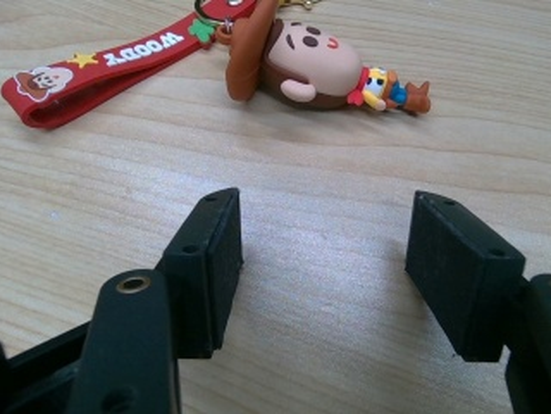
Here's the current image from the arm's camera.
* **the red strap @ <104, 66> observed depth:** 140 mm
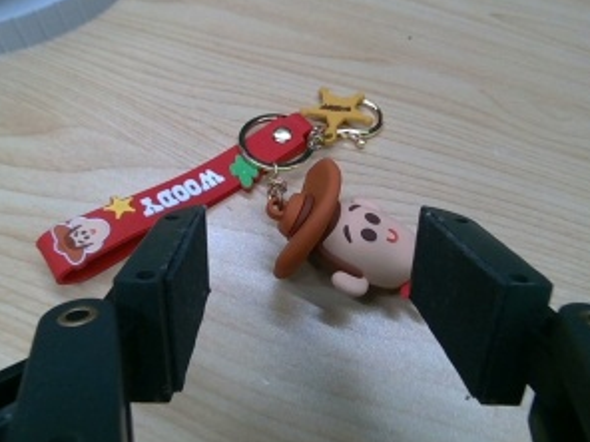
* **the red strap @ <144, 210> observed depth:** 148 mm
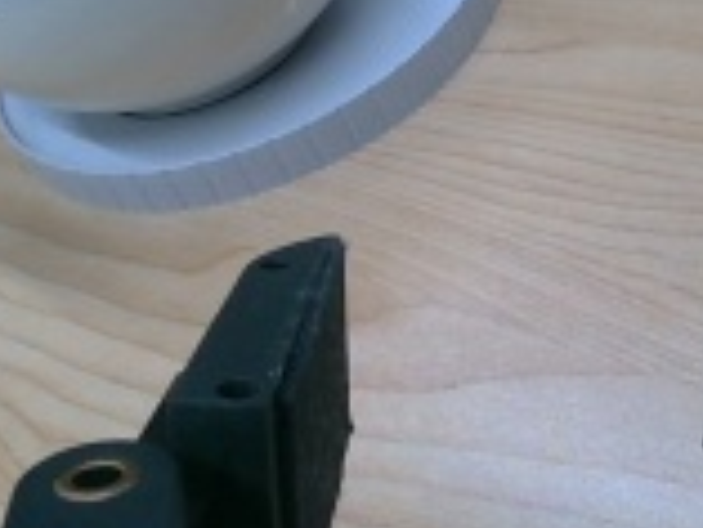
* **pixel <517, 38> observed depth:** 277 mm
